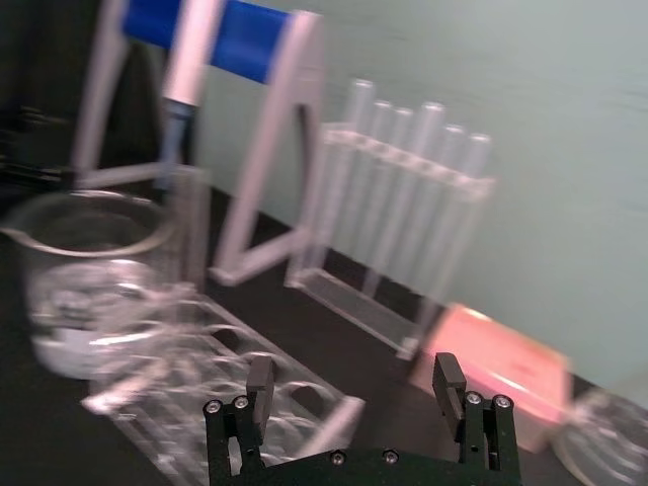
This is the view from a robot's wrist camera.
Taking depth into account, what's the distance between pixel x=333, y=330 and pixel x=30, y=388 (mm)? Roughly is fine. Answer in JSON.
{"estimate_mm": 257}
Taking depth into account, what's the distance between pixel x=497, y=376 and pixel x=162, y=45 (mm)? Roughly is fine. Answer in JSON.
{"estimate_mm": 498}
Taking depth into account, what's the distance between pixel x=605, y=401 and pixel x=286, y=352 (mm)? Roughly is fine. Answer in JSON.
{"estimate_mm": 274}
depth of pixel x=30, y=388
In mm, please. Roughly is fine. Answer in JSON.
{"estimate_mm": 290}
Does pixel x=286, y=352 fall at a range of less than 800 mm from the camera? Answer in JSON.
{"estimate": true}
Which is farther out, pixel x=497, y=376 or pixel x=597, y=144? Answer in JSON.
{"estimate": "pixel x=597, y=144"}
